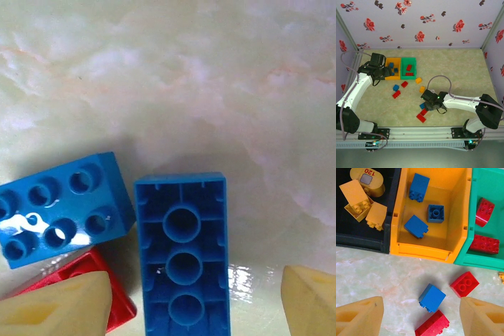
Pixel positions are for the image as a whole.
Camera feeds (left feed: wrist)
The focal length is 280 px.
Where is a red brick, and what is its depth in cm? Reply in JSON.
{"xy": [122, 304], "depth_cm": 11.0}
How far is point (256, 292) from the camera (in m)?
0.12
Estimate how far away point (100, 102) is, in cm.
11.6
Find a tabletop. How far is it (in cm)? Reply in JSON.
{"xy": [282, 107], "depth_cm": 11.4}
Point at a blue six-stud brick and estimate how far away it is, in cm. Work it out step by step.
Position in the image: (56, 210)
Opposite edges: (46, 170), (72, 251)
Span in the image = √((72 − 46)² + (251 − 170)²) = 85 px
Actual span ≈ 3.1 cm
Depth = focal length × actual span ÷ span in the image = 280 × 3.1 ÷ 85 = 10.2 cm
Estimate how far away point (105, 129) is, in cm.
11.7
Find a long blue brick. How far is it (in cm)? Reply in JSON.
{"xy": [182, 258], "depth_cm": 10.3}
